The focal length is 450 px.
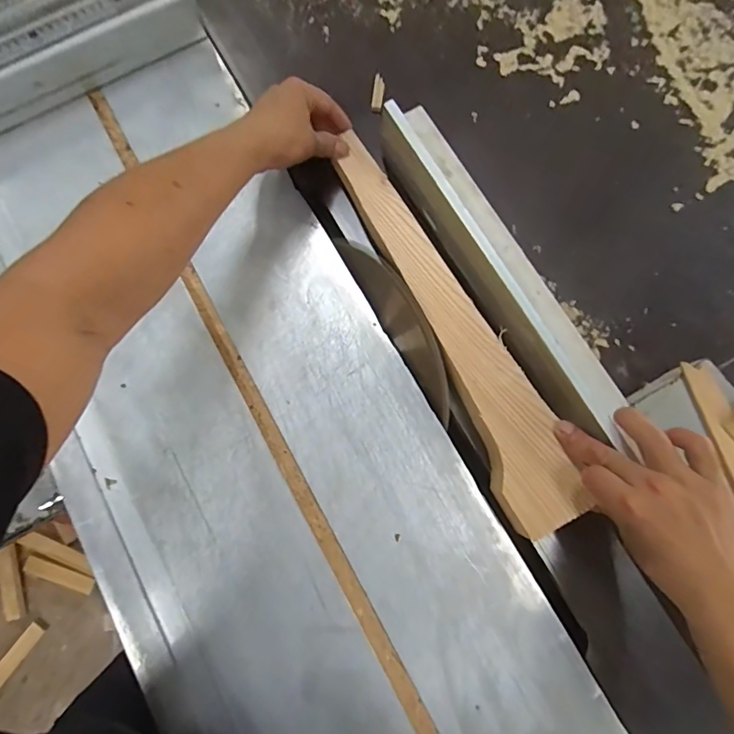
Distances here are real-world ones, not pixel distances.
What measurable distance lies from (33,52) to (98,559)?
0.551 metres

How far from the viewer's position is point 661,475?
1.128 feet

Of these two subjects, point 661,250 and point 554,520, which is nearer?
point 554,520

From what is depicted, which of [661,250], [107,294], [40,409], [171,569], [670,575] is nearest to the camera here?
[40,409]

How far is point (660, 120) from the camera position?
0.536 metres

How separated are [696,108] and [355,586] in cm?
66.8

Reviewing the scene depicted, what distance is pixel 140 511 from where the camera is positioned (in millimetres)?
458

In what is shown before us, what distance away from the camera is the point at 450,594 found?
44.0cm

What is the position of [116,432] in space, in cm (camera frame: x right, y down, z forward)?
(-26.7, 6.9, 48.1)

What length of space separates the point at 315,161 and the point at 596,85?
1.158 ft

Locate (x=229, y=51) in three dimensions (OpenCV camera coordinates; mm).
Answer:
(-171, -391, 561)

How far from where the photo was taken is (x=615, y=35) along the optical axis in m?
0.558

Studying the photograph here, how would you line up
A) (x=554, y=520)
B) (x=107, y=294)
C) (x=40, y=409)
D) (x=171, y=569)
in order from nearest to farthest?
1. (x=40, y=409)
2. (x=107, y=294)
3. (x=554, y=520)
4. (x=171, y=569)

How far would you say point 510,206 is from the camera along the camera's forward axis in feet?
1.729

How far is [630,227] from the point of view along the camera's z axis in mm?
515

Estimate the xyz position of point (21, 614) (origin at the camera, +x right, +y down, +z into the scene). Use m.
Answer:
(-0.916, 0.655, 1.198)

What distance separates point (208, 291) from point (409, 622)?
40.3 centimetres

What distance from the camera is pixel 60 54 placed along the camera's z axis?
0.510m

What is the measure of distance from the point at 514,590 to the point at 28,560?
4.509 feet

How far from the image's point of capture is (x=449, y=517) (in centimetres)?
45.3

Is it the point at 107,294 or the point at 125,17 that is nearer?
the point at 107,294

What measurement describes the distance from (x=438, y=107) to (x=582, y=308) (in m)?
0.296

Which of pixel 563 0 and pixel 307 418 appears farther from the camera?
pixel 563 0
